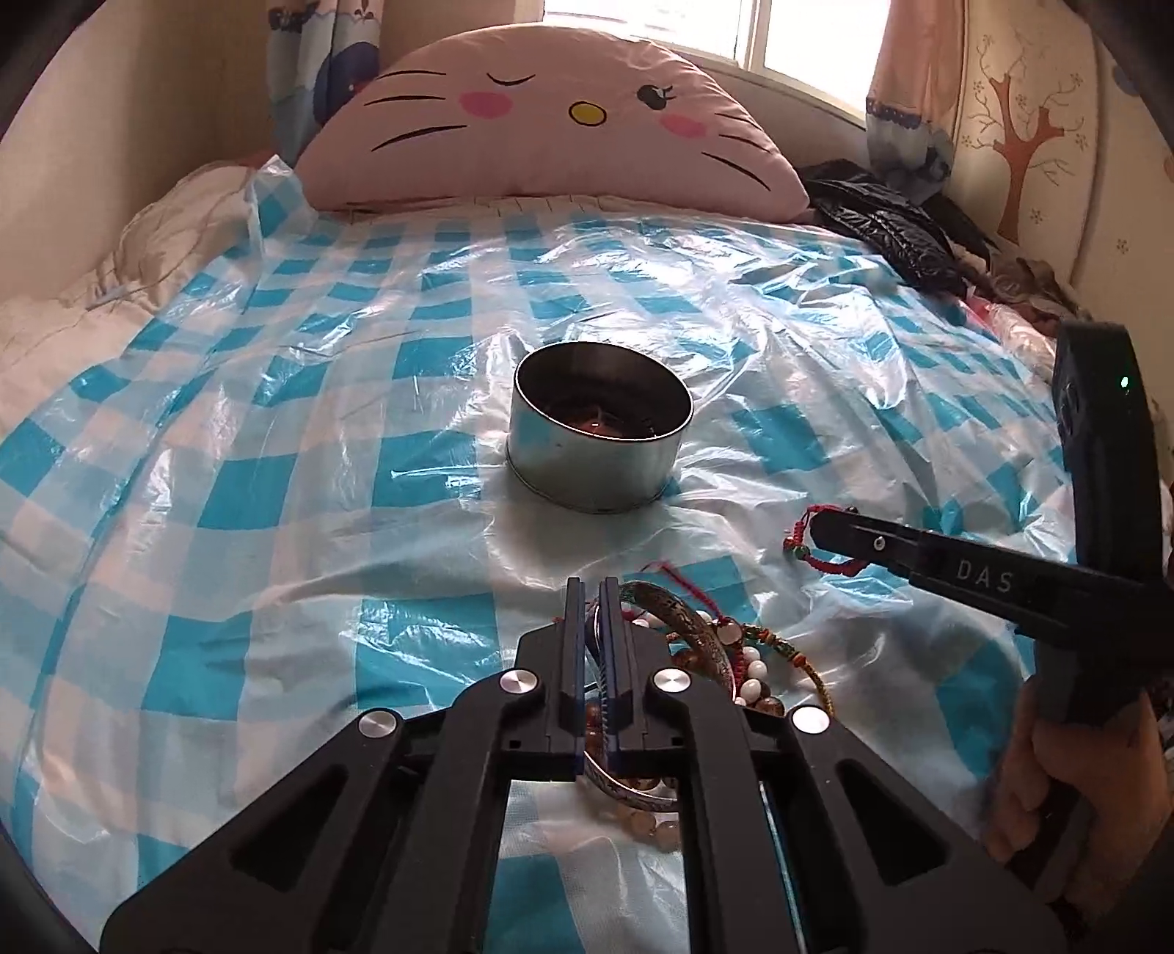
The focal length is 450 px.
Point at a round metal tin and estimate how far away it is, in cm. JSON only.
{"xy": [602, 440], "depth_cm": 20.6}
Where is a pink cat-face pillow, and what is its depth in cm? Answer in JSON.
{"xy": [550, 125], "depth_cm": 66.1}
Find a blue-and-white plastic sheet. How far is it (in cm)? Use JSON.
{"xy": [294, 440], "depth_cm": 23.5}
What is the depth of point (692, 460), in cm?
27.1
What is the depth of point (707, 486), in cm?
25.5
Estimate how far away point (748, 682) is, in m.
0.143
